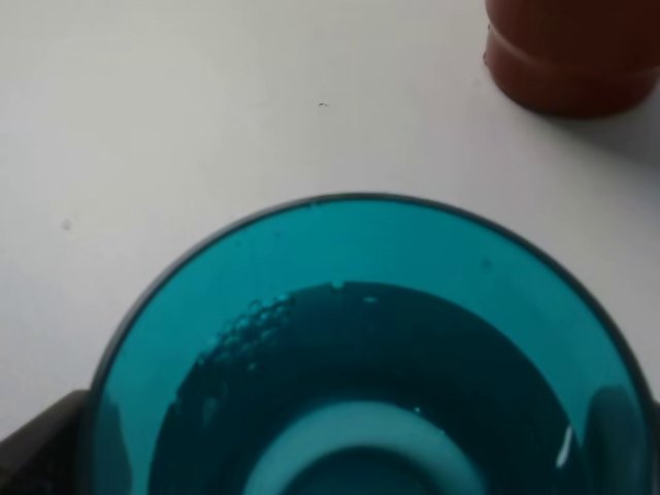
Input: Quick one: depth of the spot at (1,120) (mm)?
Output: roughly 254 millimetres
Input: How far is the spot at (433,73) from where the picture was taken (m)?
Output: roughly 0.258 metres
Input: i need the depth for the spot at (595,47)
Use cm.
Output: roughly 21.5 centimetres
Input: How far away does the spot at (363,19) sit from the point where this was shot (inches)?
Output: roughly 11.0 inches
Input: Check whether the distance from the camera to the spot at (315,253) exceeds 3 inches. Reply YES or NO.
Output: YES
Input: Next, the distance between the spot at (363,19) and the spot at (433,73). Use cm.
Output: roughly 4.6 centimetres
